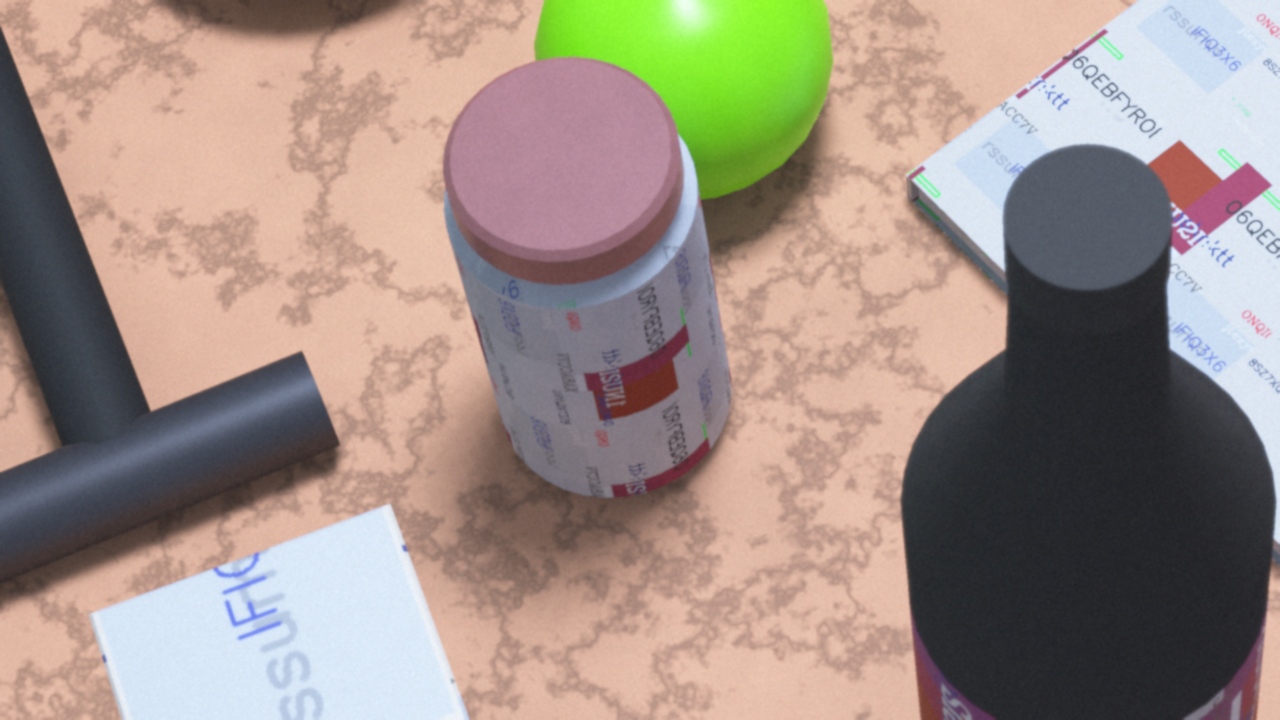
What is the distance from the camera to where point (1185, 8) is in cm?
104.3

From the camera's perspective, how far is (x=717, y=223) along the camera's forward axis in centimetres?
104.1

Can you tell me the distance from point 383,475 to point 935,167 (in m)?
0.168

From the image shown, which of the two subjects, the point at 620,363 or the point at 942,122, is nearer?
the point at 620,363

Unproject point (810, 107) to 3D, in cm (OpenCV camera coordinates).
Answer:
(4.5, -6.6, 100.9)

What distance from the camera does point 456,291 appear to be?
3.410ft

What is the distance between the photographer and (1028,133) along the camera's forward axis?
1.030m

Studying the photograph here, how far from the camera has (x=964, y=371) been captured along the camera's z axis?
39.85 inches

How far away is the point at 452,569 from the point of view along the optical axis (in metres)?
1.000

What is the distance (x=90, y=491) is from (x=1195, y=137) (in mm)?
304

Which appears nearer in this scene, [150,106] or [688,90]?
[688,90]

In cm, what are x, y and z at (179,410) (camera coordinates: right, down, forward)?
(-11.9, 1.3, 100.2)

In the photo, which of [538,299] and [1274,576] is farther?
[1274,576]

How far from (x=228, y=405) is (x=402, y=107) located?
11.4 centimetres

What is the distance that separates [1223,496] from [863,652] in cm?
23.2

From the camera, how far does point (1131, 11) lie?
41.12 inches

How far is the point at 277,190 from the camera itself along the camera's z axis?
1.060 meters
